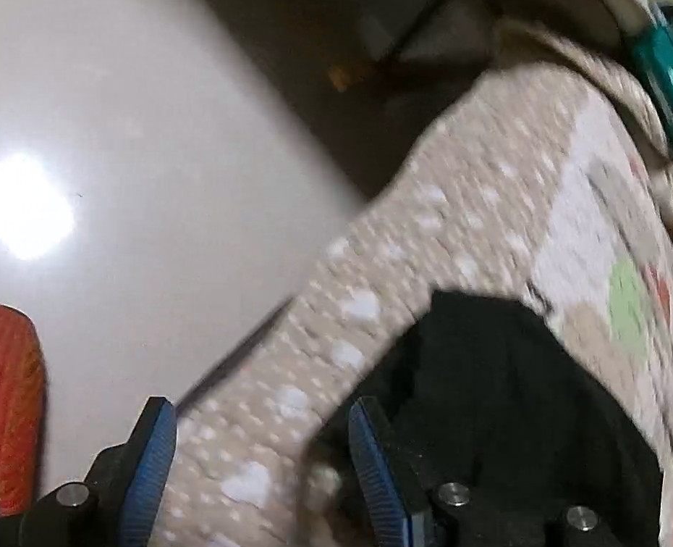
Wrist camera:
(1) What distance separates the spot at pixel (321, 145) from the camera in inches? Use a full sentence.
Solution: The z-distance from the camera to the spot at pixel (321, 145) is 24.2 inches.
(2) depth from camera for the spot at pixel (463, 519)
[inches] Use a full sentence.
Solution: Judging by eye, the spot at pixel (463, 519) is 2.7 inches from the camera.
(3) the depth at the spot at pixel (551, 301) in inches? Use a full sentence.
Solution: The depth of the spot at pixel (551, 301) is 9.0 inches.
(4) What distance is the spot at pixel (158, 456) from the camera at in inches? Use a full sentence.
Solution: Judging by eye, the spot at pixel (158, 456) is 3.7 inches from the camera.
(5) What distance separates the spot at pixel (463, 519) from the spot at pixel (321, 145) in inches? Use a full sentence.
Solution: The 3D distance between the spot at pixel (463, 519) and the spot at pixel (321, 145) comes to 23.3 inches.
